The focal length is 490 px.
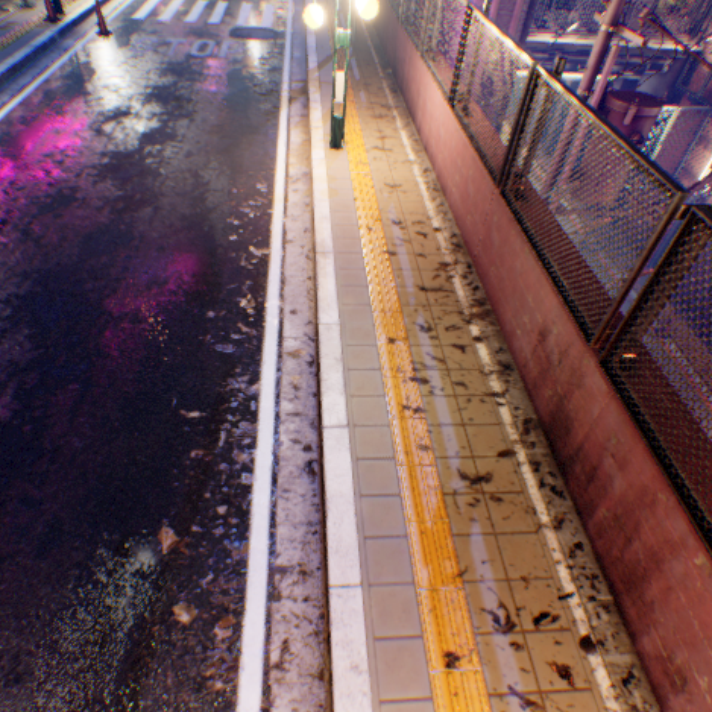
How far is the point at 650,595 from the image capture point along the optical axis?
9.76 ft

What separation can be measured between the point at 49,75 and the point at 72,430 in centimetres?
1029

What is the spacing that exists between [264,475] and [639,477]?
2779 millimetres

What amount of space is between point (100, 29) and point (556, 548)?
16.1 m

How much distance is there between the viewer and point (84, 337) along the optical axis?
5.10 m

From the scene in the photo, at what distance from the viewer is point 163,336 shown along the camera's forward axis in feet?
17.1

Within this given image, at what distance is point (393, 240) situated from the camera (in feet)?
21.5

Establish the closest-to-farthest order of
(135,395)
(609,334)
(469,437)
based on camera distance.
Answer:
(609,334)
(469,437)
(135,395)

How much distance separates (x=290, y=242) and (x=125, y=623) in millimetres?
4926

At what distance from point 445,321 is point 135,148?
6.52m

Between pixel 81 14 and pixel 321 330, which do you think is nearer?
pixel 321 330

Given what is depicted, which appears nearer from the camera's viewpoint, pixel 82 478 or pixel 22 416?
pixel 82 478

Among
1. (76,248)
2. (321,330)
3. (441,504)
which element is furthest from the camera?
(76,248)

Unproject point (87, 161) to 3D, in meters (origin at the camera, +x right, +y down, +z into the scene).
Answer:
(-4.39, -3.15, 8.00)

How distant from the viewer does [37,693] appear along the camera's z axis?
112 inches

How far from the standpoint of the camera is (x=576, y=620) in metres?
3.25

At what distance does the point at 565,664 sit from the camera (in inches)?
120

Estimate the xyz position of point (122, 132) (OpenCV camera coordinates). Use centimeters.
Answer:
(-423, -401, 890)

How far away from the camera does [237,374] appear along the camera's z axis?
4902 mm

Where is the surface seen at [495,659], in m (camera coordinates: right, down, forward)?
(0.89, 1.95, 3.03)

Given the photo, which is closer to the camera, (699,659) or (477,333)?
(699,659)

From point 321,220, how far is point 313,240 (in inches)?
11.6

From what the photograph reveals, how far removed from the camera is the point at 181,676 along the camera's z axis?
2.99 metres
